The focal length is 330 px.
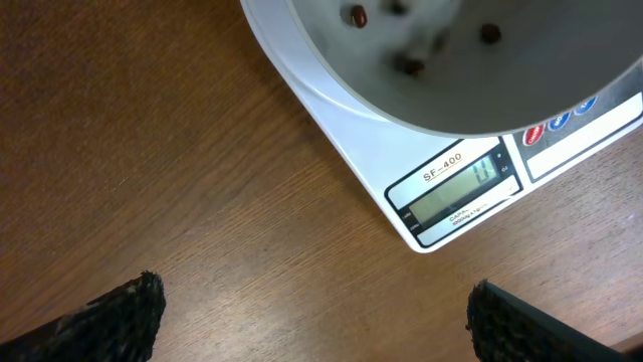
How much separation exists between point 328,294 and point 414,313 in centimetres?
6.9

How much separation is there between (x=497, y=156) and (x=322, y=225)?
0.359 ft

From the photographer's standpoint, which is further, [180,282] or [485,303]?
[180,282]

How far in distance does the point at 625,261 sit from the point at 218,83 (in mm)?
308

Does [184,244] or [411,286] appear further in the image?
[411,286]

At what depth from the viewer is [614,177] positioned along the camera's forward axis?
0.690 ft

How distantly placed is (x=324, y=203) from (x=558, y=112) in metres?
0.130

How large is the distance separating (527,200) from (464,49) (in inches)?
5.10

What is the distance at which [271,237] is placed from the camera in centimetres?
20.9

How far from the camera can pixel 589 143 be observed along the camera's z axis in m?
0.182

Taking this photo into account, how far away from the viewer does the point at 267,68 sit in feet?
0.555

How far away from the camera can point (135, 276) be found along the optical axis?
0.213 meters

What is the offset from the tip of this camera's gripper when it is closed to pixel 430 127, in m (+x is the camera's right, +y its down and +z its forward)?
(0.034, -0.050, 0.003)

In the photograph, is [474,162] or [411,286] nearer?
[474,162]

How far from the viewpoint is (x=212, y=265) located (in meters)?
0.214

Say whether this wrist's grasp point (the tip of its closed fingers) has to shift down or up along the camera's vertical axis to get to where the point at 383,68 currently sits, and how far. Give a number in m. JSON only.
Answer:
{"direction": "up", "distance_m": 0.078}

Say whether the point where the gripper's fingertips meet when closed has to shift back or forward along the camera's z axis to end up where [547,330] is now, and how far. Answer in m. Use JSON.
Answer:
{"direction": "back", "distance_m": 0.028}

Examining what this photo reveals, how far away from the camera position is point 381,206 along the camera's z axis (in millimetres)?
182

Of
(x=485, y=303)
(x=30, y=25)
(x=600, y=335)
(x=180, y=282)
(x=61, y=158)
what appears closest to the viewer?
(x=485, y=303)

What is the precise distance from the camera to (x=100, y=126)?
174 mm

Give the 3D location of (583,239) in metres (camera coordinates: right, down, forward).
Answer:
(0.185, 0.041, 0.229)

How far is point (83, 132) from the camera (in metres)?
0.175

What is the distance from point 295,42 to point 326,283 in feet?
0.524

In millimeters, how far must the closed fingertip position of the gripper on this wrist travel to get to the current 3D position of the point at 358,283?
142

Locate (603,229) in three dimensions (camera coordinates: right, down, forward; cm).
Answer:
(19.7, 3.4, 22.6)

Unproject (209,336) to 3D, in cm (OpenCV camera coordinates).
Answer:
(-8.3, 11.4, 23.9)

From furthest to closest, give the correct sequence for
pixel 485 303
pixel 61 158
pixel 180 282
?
pixel 180 282 > pixel 61 158 > pixel 485 303
